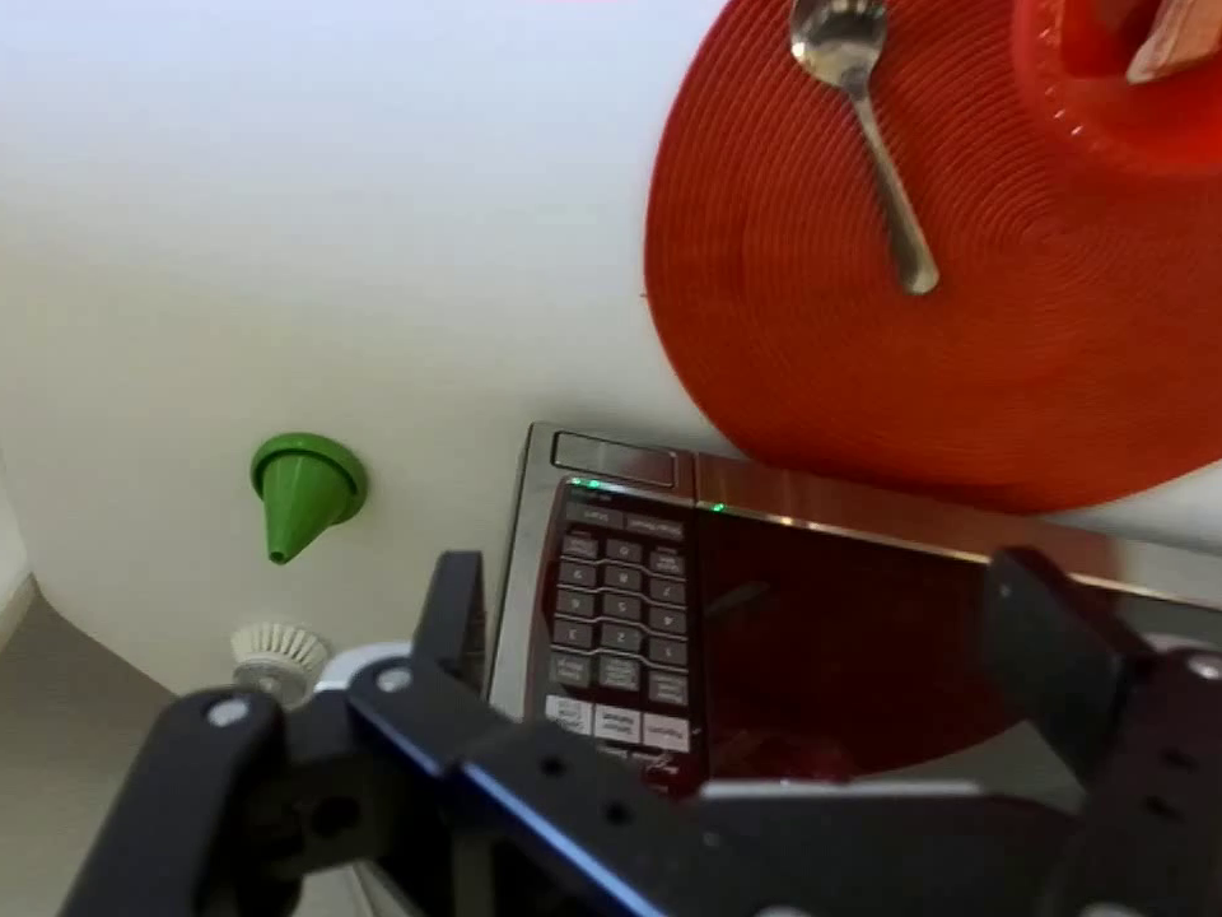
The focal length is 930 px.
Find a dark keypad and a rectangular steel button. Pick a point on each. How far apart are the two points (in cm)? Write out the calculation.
Dark keypad: at (621, 624), depth: about 40.3 cm
Rectangular steel button: at (614, 460), depth: about 47.9 cm
Offset across the image: about 7.1 cm
Depth offset = 47.9 - 40.3 = 7.6 cm
Distance = sqrt(offset across the image^2 + depth offset^2) = sqrt(7.1^2 + 7.6^2) = 10.4 cm
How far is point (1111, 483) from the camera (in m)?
0.51
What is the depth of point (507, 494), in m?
0.57
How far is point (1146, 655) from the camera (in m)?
0.13
